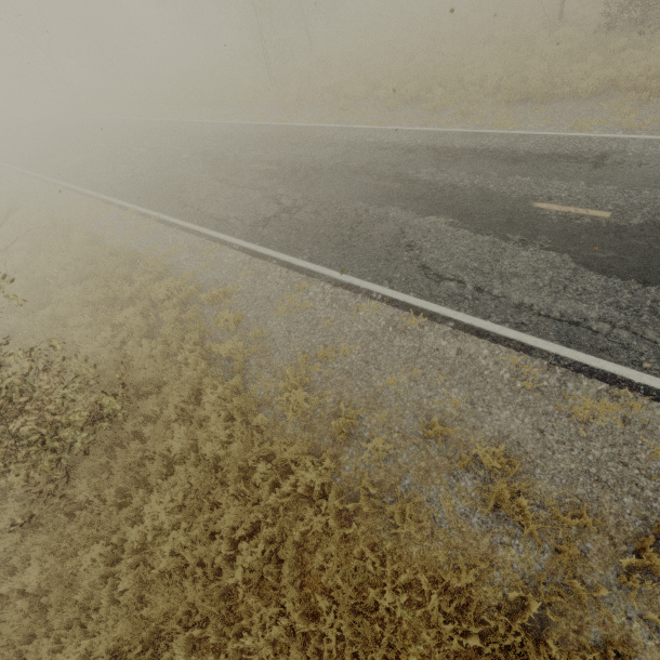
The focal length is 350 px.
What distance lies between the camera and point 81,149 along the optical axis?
21.2m

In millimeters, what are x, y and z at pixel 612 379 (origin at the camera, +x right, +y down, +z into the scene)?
(4312, 748, 5294)

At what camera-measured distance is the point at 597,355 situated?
5.52 m

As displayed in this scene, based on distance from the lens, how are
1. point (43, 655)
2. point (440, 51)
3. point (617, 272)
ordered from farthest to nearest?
point (440, 51)
point (617, 272)
point (43, 655)

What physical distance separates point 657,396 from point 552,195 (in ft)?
16.6

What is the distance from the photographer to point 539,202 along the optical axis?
793cm

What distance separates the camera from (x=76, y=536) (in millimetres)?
5472

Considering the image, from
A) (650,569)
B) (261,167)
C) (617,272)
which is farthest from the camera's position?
(261,167)

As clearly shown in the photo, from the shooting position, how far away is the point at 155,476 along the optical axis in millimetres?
6249

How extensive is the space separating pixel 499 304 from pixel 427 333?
142 cm

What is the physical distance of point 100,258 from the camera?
11203 millimetres

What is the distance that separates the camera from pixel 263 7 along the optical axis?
17.5m

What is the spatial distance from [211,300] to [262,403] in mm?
3566

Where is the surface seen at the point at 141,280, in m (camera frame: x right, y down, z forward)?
(-5.51, -1.44, 10.08)

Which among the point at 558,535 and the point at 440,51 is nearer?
the point at 558,535

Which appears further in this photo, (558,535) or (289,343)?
(289,343)

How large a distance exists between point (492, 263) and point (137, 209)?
1322 centimetres

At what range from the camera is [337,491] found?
5412mm

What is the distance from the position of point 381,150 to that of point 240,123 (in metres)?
9.41

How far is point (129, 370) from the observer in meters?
7.79

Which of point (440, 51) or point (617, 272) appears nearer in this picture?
point (617, 272)

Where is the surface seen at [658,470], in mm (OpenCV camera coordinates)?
(4294, 1830, 4548)

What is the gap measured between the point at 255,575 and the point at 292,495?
1137 mm
